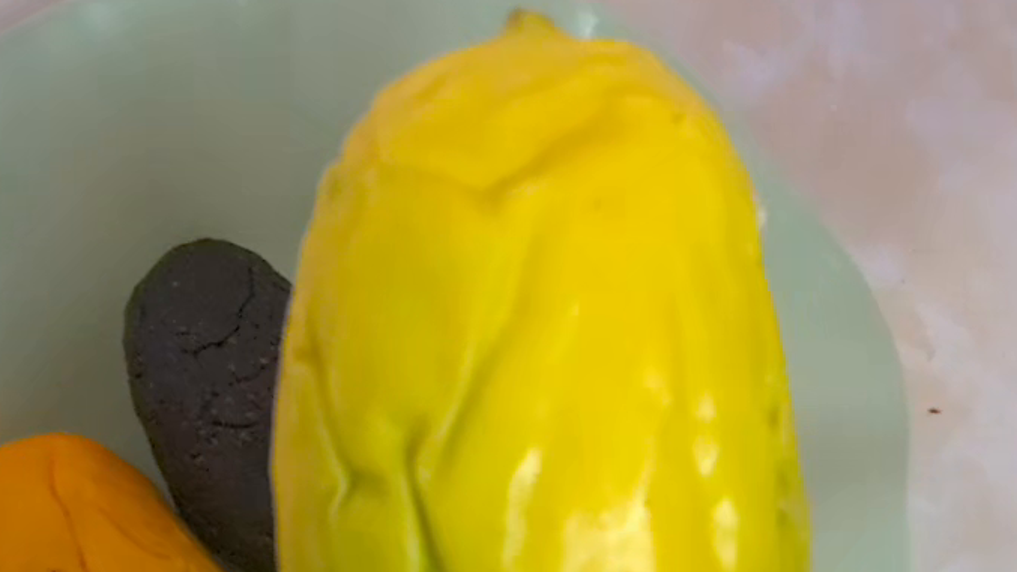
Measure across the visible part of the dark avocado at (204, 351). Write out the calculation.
True size ≈ 5.8 cm
Edge pixels: (194, 533), (211, 240)
Size in the image = √((211 − 194)² + (533 − 240)²) = 293 px
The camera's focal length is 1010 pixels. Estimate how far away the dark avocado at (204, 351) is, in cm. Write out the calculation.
Depth = focal length × true size / size in the image = 1010 × 5.8 / 293 = 20.0 cm
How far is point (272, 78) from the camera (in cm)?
21.7
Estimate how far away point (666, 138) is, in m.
0.080
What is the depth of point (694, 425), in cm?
7.6
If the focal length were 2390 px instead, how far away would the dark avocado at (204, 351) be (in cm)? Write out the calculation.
Depth = focal length × true size / size in the image = 2390 × 5.8 / 293 = 47.3 cm
